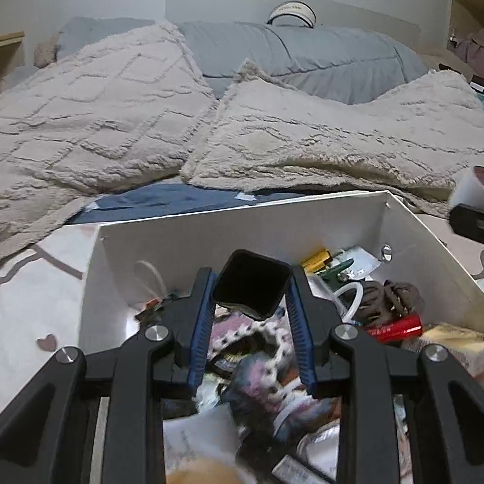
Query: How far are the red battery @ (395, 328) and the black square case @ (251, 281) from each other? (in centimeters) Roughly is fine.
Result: 16
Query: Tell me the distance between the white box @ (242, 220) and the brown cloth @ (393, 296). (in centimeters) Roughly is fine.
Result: 16
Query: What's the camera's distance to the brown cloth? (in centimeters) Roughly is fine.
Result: 23
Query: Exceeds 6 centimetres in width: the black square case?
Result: no
